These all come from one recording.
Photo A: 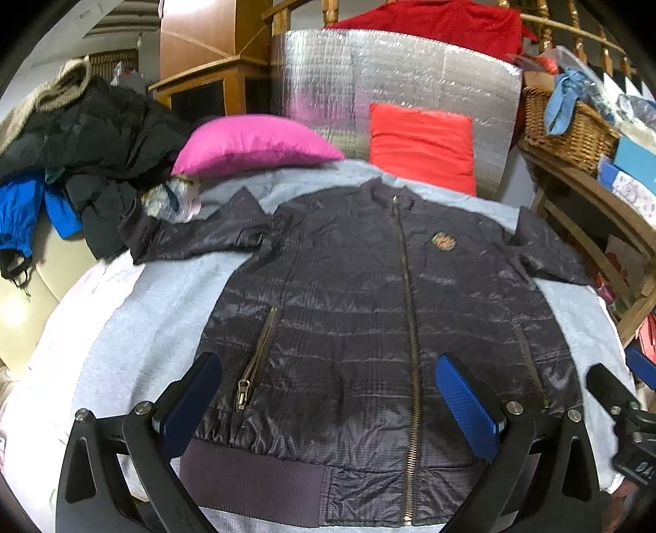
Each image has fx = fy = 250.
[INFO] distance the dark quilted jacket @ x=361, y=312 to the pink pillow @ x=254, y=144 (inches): 17
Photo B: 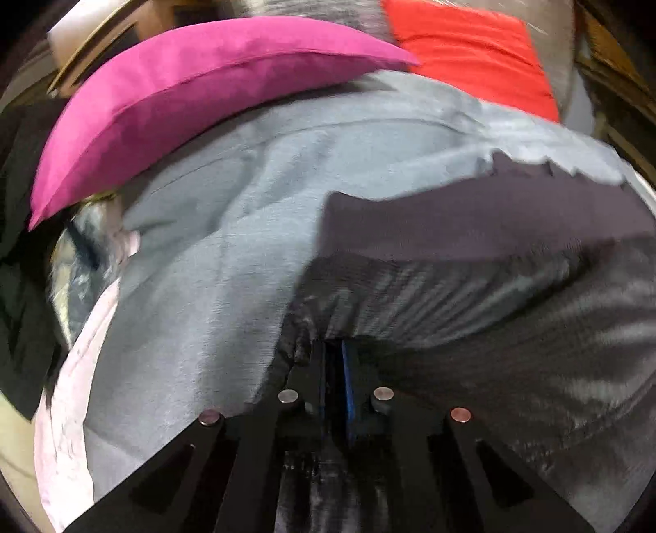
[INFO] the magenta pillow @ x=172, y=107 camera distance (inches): 6
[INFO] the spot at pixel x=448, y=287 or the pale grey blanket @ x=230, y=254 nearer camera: spot at pixel x=448, y=287
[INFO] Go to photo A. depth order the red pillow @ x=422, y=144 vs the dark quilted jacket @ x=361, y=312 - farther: red pillow
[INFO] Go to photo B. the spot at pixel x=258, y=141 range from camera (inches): 9
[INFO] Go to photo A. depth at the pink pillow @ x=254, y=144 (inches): 19
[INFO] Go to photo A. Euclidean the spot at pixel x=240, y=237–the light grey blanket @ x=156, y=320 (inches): 8
